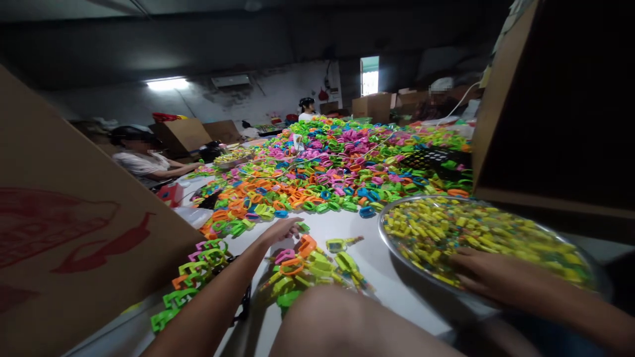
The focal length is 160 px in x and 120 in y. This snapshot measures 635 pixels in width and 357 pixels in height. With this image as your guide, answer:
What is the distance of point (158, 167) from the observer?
166.5 centimetres

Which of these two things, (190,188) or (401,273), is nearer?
(401,273)

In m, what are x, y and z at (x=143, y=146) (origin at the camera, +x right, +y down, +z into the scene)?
(-1.675, -0.433, 1.546)

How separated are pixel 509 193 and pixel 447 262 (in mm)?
290

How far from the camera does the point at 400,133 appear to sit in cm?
95.3

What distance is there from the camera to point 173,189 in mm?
1091

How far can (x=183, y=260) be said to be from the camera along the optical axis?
40.7 centimetres

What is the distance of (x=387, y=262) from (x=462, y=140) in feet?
3.31

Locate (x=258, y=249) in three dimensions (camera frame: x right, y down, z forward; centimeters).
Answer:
(-12.6, 22.2, 36.7)

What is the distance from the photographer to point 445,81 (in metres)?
1.58

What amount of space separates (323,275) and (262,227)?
1.148 feet

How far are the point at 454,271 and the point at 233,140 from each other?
17.844 ft

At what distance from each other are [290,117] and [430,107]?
439.0 cm

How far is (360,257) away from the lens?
428 mm

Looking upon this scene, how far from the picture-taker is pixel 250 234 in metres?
0.61

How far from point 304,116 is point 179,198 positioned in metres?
2.40

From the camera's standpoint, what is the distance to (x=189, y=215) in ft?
2.14

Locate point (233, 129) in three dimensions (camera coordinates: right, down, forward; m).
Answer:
(-2.248, -1.866, 4.440)

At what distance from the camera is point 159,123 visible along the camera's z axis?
2313mm
